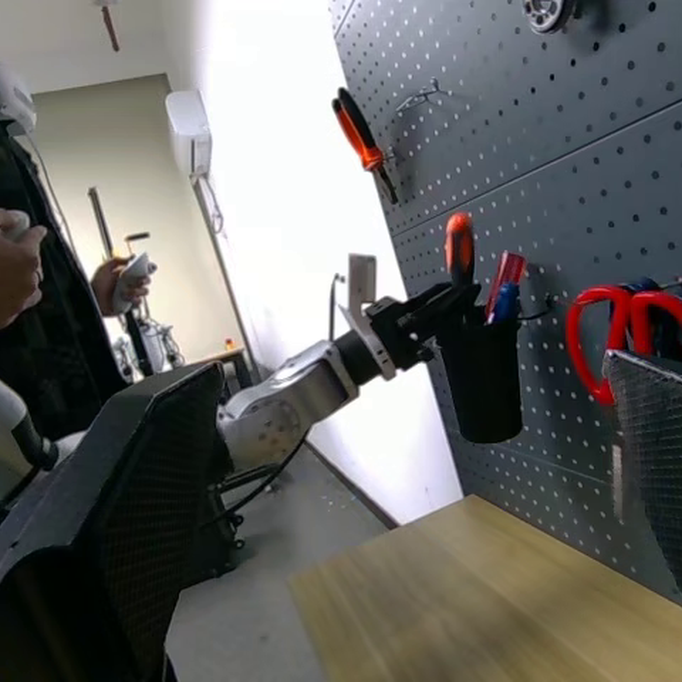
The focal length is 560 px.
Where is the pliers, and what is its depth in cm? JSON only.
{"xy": [351, 120], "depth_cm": 69.8}
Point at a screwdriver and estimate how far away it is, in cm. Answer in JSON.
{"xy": [459, 233], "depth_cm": 47.7}
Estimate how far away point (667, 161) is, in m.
0.342
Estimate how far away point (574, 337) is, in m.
0.441
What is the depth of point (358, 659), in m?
0.540
